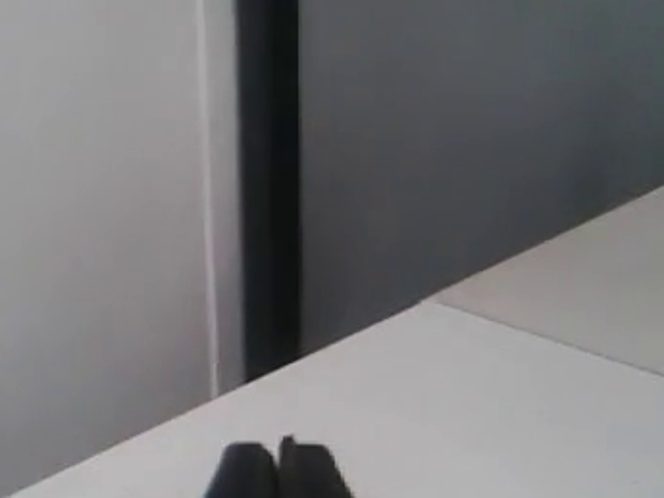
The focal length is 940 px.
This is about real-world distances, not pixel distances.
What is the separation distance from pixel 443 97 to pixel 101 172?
0.573m

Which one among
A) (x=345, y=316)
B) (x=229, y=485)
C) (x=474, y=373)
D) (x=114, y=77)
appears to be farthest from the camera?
(x=345, y=316)

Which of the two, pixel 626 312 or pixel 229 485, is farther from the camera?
pixel 626 312

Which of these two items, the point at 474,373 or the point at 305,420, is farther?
the point at 474,373

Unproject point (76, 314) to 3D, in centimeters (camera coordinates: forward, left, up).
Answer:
(117.6, 32.3, -8.3)

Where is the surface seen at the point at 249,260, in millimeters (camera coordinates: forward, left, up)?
(1299, 114, -16)

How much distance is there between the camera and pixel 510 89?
157.9 cm

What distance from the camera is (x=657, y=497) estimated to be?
690mm

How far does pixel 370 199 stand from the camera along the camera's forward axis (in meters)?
1.420

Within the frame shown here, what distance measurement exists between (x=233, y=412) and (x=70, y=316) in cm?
43.9

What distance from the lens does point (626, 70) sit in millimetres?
1802

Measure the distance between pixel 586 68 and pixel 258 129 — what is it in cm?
73.0

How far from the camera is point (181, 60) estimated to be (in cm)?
116.4

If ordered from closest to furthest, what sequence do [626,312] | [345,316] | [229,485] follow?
1. [229,485]
2. [626,312]
3. [345,316]

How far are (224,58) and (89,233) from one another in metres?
0.277

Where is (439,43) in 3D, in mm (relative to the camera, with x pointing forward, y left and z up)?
(1430, -159, 306)

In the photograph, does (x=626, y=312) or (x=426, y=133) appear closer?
(x=626, y=312)

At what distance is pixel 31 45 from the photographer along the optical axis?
103.8cm

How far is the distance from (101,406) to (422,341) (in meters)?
0.510

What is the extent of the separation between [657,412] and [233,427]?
0.348m

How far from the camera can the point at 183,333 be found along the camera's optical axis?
1.300 meters

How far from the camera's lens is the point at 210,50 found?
1.176 meters

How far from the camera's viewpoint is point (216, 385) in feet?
4.386
